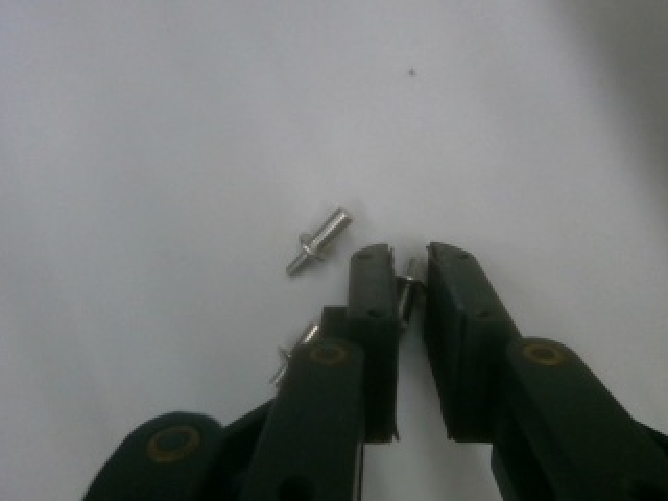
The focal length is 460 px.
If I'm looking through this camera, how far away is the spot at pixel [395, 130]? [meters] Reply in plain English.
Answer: The spot at pixel [395, 130] sits 0.112 m from the camera.
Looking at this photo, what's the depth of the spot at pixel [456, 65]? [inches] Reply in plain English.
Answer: The range from the camera to the spot at pixel [456, 65] is 4.4 in.
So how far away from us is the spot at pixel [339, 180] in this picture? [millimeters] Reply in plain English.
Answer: The spot at pixel [339, 180] sits 113 mm from the camera.
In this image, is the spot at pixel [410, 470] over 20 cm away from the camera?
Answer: No
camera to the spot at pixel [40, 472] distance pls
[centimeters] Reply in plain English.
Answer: The spot at pixel [40, 472] is at a depth of 11.4 cm.
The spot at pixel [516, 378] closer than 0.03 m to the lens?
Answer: No
